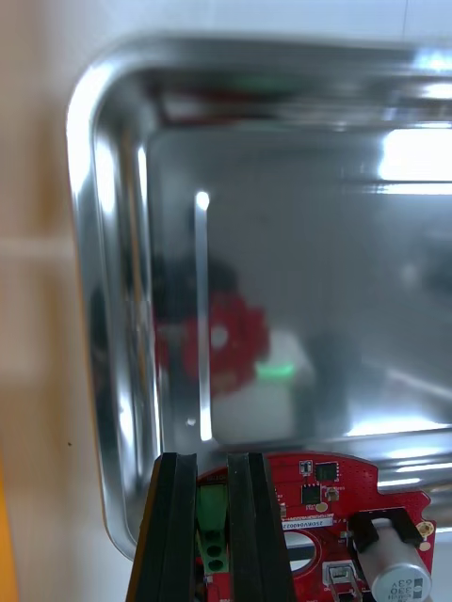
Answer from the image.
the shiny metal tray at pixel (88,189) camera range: 148 mm
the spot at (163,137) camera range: 172 mm
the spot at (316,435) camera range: 217 mm
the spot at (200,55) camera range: 140 mm
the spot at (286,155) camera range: 179 mm
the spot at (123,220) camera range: 173 mm
